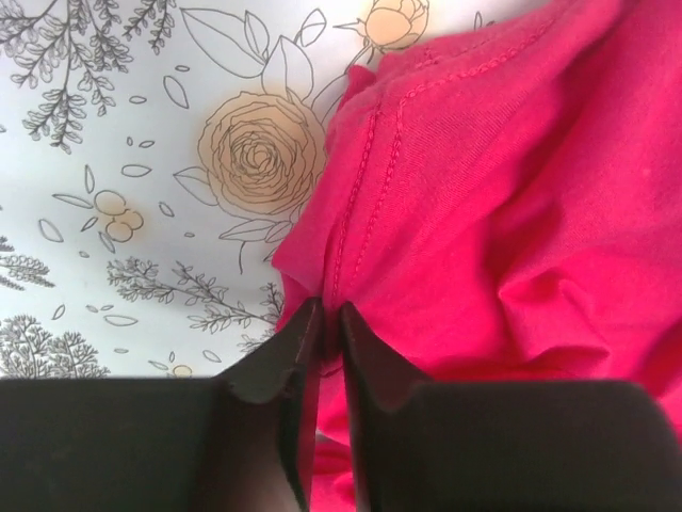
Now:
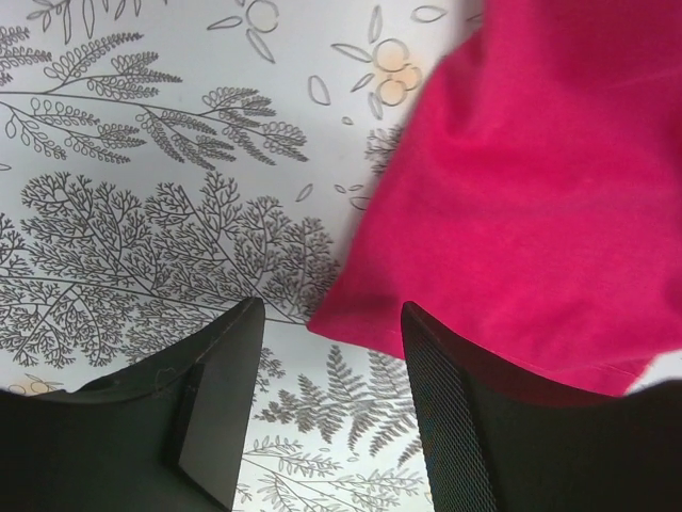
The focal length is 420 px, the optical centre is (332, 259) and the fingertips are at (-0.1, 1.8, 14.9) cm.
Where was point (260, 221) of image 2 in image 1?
[22, 335]
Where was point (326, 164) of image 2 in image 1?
[73, 289]
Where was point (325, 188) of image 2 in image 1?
[77, 308]
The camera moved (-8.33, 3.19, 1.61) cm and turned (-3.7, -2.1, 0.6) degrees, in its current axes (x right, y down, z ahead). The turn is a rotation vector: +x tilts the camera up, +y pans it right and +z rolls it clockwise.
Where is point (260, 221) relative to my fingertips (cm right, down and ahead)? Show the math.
In image 1: (22, 335)
Lens distortion: small
Corrected for the turn = (22, 335) rotated by (3.7, 2.1, -0.6) degrees = (49, 309)
Disparity in x = 49 - 260 = -211 px
Pixels from centre = 49 - 332 = -283 px
Depth = (focal length * move right - pixels from centre * move ahead) / disparity = (420 * (-8.33) - (-283) * 1.61) / (-211) = (-3498.6 - (-455.63)) / (-211) = -3042.97 / (-211) = 14.4 cm
Right of the camera = (x - centre x) * depth / focal length = (260 - 332) * 14.4 / 420 = -2.5 cm
Down from the camera = (y - centre y) * depth / focal length = (221 - 259) * 14.4 / 420 = -1.3 cm
From the fingertips = (right, down, depth) - fingertips = (-2.5, -1.3, 14.4) - (-0.1, 1.8, 14.9) = (-2.4, -3.1, -0.5) cm
Is that point where the fingertips would close? no
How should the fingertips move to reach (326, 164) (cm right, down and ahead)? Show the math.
In image 1: (73, 289)
Lens distortion: small
Corrected for the turn = (73, 289) rotated by (3.7, 2.1, -0.6) degrees = (95, 264)
Disparity in x = 95 - 326 = -231 px
Pixels from centre = 95 - 332 = -237 px
Depth = (focal length * move right - pixels from centre * move ahead) / disparity = (420 * (-8.33) - (-237) * 1.61) / (-231) = (-3498.6 - (-381.57)) / (-231) = -3117.03 / (-231) = 13.5 cm
Right of the camera = (x - centre x) * depth / focal length = (326 - 332) * 13.5 / 420 = -0.2 cm
Down from the camera = (y - centre y) * depth / focal length = (164 - 259) * 13.5 / 420 = -3.1 cm
From the fingertips = (right, down, depth) - fingertips = (-0.2, -3.1, 13.5) - (-0.1, 1.8, 14.9) = (-0.1, -4.9, -1.4) cm
Is that point where the fingertips would close? no
